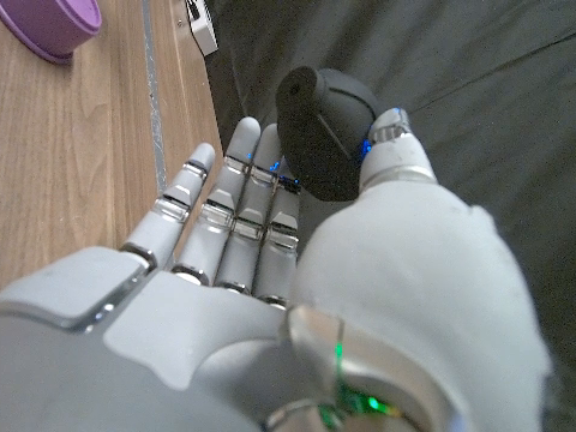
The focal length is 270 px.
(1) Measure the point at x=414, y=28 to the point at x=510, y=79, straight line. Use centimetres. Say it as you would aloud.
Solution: twenty-one centimetres
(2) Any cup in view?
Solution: yes
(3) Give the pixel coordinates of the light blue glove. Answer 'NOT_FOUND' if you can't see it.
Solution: NOT_FOUND
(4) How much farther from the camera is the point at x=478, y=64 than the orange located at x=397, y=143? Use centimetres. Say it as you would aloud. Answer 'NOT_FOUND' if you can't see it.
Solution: NOT_FOUND
